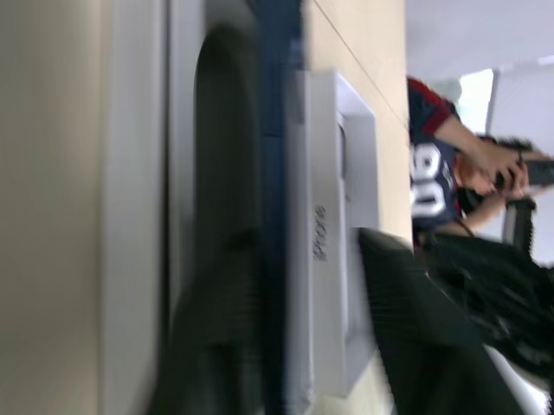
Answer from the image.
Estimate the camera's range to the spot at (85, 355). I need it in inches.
Roughly 3.7 in from the viewpoint.
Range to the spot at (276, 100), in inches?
Somewhere near 3.5 in.
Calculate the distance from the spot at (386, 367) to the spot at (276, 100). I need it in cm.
They're about 6.8 cm apart.
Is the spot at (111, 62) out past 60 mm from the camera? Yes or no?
Yes
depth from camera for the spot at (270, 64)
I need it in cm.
I'd estimate 9.1 cm.
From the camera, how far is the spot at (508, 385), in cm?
Its depth is about 6.0 cm.
